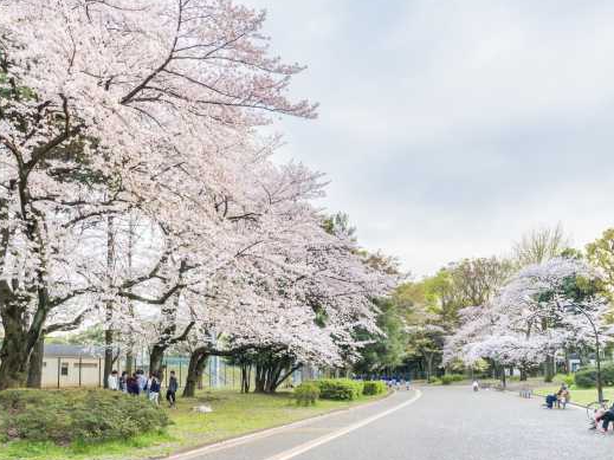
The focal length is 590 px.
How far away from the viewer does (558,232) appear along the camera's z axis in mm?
55503

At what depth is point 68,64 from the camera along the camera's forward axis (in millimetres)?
10193

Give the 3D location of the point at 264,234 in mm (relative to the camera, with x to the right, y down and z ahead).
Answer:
(-1186, 131, 16466)

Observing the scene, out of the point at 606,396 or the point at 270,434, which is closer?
the point at 270,434

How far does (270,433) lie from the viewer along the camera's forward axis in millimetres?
16229

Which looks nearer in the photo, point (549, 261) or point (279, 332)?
point (279, 332)

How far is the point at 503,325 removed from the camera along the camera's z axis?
51.5 meters

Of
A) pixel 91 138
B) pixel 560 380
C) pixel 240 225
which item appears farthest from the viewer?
pixel 560 380

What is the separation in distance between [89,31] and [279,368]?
29609 millimetres

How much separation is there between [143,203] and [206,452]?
18.2 ft

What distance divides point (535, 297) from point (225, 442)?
43.7 meters

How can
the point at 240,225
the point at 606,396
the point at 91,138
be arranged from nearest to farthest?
the point at 91,138, the point at 240,225, the point at 606,396

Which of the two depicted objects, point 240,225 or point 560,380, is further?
point 560,380

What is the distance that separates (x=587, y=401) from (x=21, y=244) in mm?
28389

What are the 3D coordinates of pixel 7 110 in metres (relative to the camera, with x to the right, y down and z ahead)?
(-7.09, -2.83, 14.00)

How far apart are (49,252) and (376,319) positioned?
2639 centimetres

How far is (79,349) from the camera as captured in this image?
5327 centimetres

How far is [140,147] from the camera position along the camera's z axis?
11818 millimetres

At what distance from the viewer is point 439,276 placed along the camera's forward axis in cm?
7487

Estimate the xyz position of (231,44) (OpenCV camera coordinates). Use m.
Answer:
(-1.43, -3.50, 11.09)

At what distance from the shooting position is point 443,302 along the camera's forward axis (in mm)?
72608

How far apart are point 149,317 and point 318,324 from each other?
8879 mm

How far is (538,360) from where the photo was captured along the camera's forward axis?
51.0 metres
